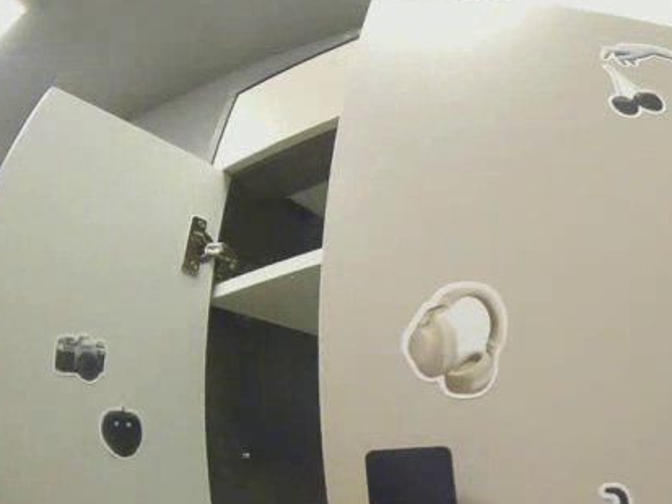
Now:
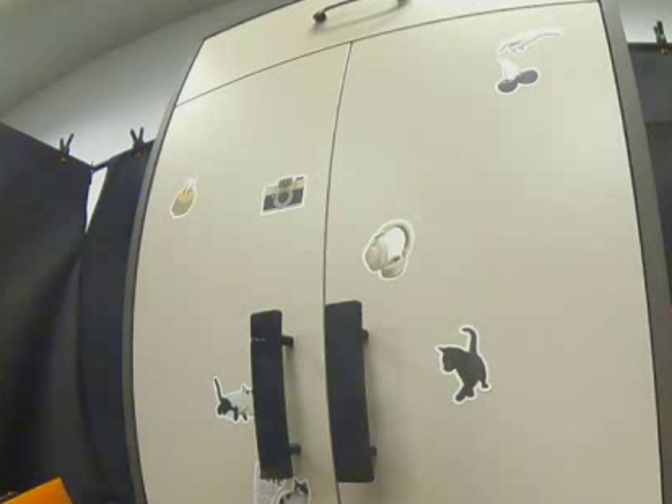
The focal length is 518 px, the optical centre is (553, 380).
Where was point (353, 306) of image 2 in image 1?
[434, 460]
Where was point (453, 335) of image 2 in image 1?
[580, 496]
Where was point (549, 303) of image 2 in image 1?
out of view
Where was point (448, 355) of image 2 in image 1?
out of view
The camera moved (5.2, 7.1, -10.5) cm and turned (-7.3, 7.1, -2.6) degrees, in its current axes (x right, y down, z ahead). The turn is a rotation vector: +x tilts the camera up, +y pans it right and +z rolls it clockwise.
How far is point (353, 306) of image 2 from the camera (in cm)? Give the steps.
Same point in image 1: (434, 460)
Lens distortion: too large to triangulate
Depth by eye ≈ 35.2 cm
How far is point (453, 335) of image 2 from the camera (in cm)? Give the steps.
Same point in image 1: (580, 496)
Lens distortion: too large to triangulate
Depth by eye ≈ 37.1 cm
